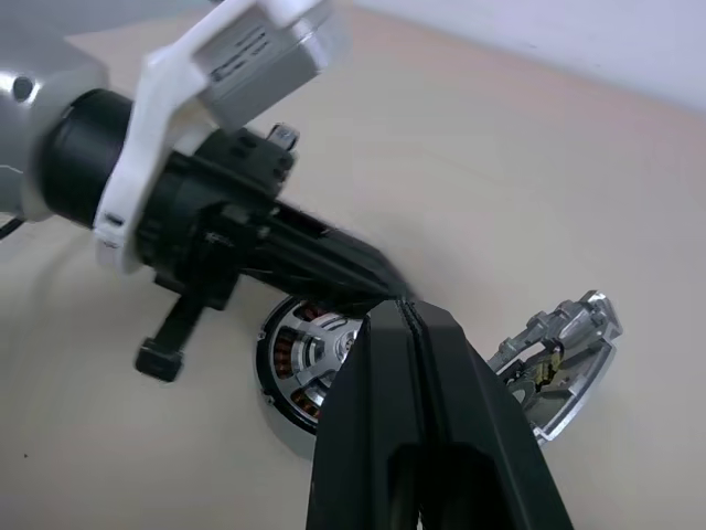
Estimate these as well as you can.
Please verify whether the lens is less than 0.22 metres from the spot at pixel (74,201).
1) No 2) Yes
2) Yes
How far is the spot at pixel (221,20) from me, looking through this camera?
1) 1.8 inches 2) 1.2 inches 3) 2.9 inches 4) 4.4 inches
4) 4.4 inches
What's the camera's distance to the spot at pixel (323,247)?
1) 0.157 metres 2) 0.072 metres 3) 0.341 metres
1) 0.157 metres
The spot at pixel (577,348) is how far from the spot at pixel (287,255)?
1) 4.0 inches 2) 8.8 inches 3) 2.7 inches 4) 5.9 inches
1) 4.0 inches
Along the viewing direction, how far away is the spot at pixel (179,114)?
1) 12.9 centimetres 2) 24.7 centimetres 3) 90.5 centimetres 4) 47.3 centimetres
1) 12.9 centimetres
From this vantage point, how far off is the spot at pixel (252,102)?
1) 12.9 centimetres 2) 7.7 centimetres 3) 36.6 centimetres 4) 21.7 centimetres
1) 12.9 centimetres
